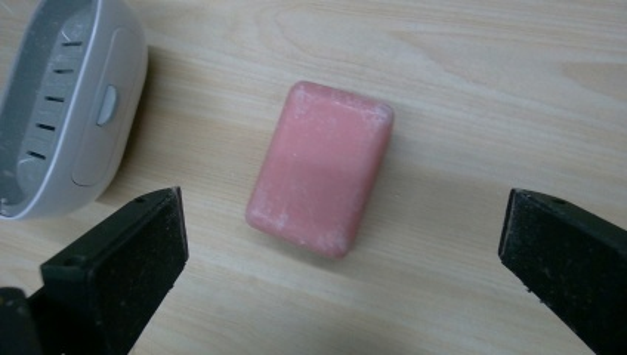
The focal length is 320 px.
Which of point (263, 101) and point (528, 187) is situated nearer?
point (528, 187)

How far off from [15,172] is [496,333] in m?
0.268

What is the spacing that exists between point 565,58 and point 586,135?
0.040 metres

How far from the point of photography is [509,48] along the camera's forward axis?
165 millimetres

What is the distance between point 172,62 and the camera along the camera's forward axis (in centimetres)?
20.2

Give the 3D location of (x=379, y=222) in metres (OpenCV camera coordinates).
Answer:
(0.035, 0.024, 0.167)

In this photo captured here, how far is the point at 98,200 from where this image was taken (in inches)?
7.93

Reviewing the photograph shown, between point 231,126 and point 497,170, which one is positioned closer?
point 497,170

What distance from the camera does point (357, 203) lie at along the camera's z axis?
0.469 feet

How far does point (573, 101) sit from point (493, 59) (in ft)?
0.140

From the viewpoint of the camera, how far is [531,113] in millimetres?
160

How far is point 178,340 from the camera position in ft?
0.592

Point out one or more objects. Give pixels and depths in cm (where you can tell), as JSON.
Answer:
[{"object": "table", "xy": [473, 67], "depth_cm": 16.8}, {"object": "grey soap dish", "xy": [62, 104]}, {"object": "pink soap bar", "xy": [320, 167], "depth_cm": 14.6}]

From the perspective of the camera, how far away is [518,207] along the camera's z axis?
0.272ft

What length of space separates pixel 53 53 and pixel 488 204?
0.256 meters

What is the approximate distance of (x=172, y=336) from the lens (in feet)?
0.595

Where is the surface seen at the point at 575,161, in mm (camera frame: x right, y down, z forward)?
(127, -7, 153)
